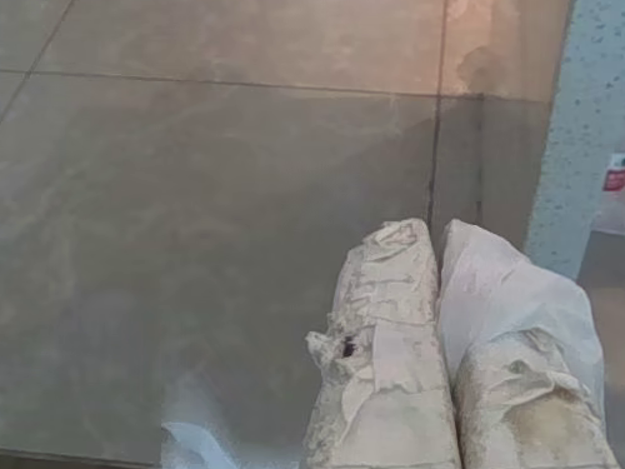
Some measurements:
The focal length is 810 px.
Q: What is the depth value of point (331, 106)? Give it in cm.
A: 119.4 cm
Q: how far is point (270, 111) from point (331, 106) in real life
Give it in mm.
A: 89 mm
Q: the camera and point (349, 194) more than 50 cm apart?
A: yep
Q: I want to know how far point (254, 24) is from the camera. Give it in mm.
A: 1352 mm
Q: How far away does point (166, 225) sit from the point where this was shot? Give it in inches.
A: 41.1 in
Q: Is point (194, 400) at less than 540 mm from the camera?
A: nope
